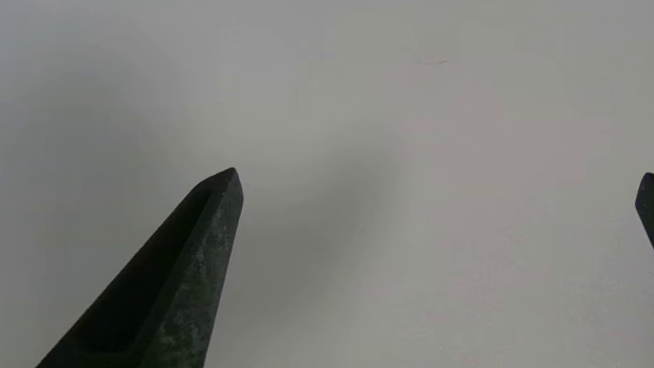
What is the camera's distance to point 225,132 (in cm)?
26.8

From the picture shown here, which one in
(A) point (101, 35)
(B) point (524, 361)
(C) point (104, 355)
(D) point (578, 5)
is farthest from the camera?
(A) point (101, 35)

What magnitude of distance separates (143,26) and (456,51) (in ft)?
0.52

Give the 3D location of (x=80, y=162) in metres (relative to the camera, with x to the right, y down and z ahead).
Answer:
(-0.117, -0.010, 0.274)

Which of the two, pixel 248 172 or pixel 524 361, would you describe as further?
pixel 248 172

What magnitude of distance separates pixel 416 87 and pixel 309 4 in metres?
0.07

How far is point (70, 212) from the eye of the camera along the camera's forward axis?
0.884ft

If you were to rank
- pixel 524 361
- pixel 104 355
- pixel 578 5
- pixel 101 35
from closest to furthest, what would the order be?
1. pixel 104 355
2. pixel 524 361
3. pixel 578 5
4. pixel 101 35

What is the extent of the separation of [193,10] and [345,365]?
19.1 centimetres

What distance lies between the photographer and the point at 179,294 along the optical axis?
87mm

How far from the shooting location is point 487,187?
0.25 meters

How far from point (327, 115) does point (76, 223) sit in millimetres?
130

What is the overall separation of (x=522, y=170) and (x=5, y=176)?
9.81 inches

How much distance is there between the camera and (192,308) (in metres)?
0.09

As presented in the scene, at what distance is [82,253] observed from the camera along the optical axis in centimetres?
26.5

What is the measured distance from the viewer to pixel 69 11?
292 mm

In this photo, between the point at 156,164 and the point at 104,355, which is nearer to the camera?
the point at 104,355

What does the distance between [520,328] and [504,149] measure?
0.278ft

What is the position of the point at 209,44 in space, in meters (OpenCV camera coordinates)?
(-0.057, -0.070, 0.279)

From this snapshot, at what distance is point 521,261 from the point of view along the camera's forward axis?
0.24 metres

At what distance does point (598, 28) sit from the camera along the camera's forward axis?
255 millimetres

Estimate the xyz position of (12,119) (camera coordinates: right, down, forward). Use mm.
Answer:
(-152, -31, 283)

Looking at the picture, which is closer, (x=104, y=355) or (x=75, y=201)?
(x=104, y=355)
